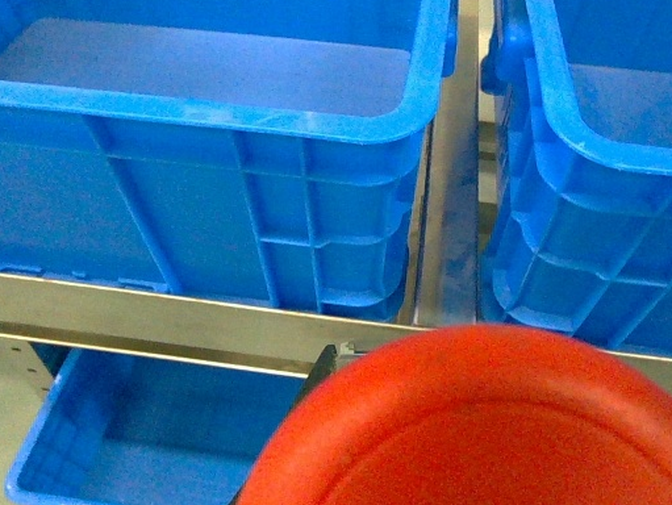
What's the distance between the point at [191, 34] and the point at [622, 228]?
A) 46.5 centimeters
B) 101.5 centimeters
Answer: A
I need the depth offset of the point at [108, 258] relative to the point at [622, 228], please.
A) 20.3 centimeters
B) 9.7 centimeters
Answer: B
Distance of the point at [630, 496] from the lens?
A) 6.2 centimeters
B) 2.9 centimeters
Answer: A
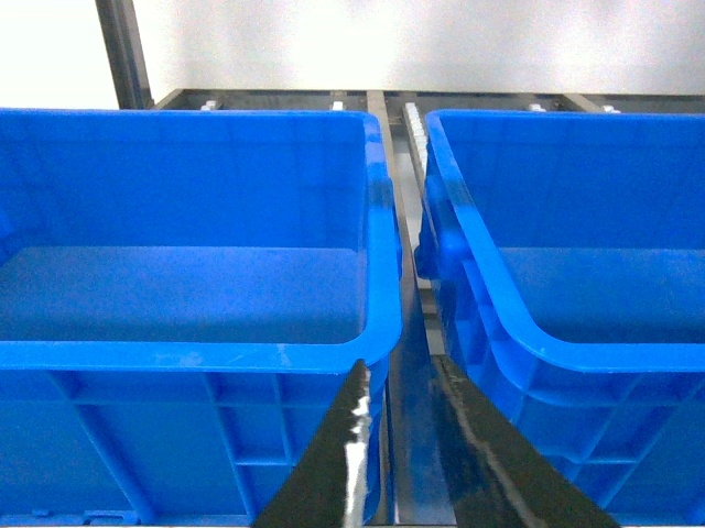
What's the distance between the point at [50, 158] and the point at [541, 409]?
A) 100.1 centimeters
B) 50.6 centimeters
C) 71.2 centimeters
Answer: B
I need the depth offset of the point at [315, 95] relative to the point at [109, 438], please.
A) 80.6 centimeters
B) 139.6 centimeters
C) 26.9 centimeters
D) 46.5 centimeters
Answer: A
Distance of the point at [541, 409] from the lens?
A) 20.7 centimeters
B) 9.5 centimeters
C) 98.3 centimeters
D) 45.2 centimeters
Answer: A
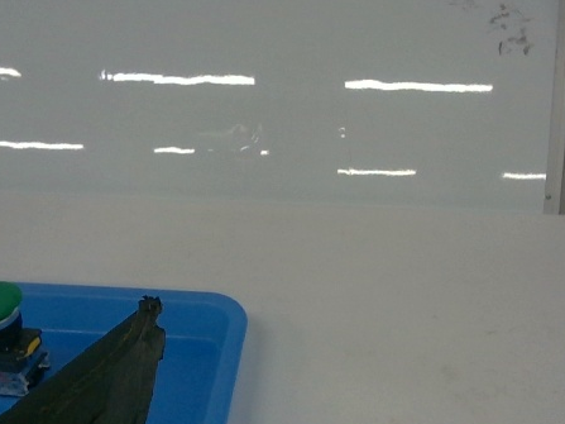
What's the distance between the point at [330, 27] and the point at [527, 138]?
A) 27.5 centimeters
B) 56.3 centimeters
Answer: A
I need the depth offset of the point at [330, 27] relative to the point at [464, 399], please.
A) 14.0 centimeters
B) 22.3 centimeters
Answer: B
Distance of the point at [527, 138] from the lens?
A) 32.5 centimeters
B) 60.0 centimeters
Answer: B
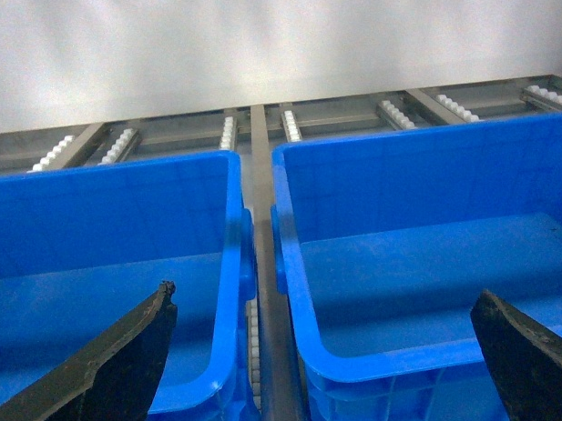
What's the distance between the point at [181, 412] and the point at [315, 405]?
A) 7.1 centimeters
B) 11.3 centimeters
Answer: B
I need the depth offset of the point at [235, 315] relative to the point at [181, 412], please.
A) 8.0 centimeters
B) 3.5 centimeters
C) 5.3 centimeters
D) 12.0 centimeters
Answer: B
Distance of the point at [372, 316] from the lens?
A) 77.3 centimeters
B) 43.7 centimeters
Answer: B
